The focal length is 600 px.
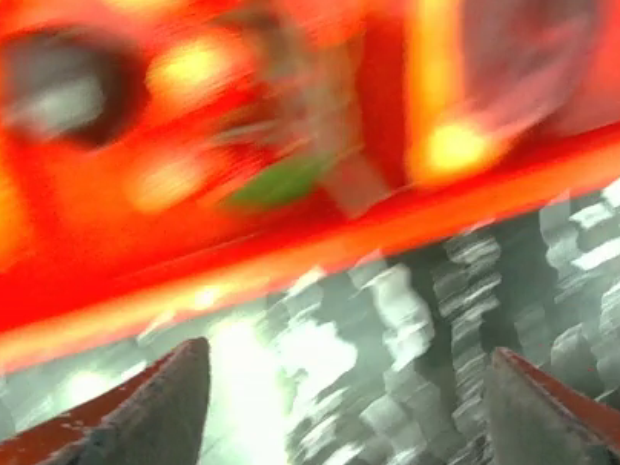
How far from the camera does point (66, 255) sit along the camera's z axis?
36.7 cm

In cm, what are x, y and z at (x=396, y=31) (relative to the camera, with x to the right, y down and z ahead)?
(4.4, -10.1, 31.0)

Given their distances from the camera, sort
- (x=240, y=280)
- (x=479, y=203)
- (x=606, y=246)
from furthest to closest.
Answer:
(x=606, y=246)
(x=240, y=280)
(x=479, y=203)

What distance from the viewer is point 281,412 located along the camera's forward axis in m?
0.349

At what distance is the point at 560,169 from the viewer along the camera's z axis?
22.7 centimetres

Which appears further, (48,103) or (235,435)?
(235,435)

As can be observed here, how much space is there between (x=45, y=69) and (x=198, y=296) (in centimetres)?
13.2

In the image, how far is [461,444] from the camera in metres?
0.325

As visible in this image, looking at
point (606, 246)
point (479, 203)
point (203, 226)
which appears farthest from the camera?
point (203, 226)

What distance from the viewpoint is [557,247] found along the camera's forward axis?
30.4cm

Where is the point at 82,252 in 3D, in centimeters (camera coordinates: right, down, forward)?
(-13.4, 1.2, 36.4)

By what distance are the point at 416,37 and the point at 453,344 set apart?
16.1 cm

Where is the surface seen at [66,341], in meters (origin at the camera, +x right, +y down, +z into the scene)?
(-0.113, 0.051, 0.284)

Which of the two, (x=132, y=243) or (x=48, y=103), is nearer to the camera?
(x=48, y=103)

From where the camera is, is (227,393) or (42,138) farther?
(227,393)

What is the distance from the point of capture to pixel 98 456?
0.280 feet

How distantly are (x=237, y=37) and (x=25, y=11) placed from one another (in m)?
0.160

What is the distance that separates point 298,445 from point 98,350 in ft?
0.447

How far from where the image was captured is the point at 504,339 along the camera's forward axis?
0.314m

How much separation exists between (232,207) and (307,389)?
112 mm

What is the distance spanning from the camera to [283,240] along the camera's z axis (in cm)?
29.4

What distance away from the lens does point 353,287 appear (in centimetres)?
33.1

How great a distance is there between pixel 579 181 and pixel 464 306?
0.111m
